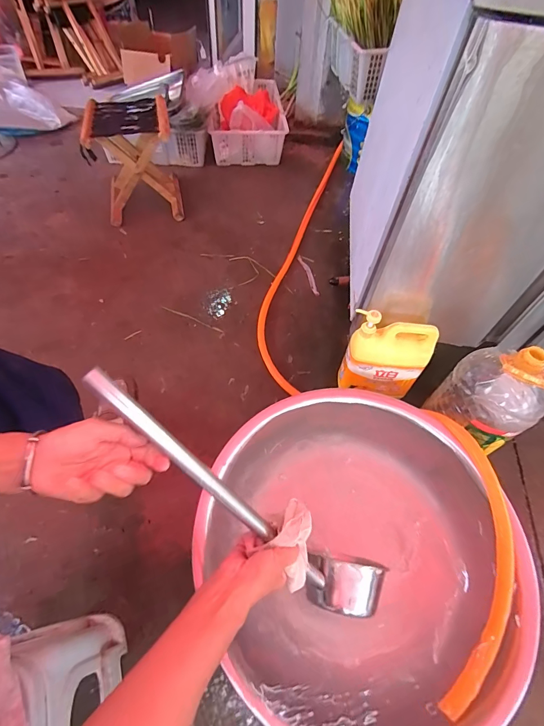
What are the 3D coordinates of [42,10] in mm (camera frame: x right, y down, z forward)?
(-1189, -1822, 1846)

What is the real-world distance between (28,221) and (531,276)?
1618 mm

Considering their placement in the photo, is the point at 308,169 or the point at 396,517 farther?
the point at 308,169

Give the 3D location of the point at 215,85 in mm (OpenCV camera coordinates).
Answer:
(-231, -1132, 1457)

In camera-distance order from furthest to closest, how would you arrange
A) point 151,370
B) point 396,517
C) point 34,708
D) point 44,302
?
1. point 44,302
2. point 151,370
3. point 396,517
4. point 34,708

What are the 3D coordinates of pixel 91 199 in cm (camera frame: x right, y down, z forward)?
(-70.3, -63.5, 138.7)

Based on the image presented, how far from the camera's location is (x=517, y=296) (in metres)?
0.754

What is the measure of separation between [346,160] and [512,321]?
1110 mm

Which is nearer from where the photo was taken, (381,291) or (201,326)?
(381,291)

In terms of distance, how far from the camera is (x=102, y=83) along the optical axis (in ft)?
6.635

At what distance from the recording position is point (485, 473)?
2.203ft

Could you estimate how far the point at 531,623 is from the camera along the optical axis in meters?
0.546

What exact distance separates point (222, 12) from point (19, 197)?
1713 millimetres

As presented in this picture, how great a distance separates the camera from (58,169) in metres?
1.544

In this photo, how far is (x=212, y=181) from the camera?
1.570 metres

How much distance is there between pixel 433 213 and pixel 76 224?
1.268 metres

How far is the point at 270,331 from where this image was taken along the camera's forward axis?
3.601 feet

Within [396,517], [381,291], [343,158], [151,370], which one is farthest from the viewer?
[343,158]

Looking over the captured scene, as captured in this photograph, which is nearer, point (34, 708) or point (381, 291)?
point (34, 708)

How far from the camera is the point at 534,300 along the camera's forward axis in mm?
744

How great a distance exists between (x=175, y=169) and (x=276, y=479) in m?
1.548

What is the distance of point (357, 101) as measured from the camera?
4.208 ft

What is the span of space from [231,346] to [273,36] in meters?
2.036
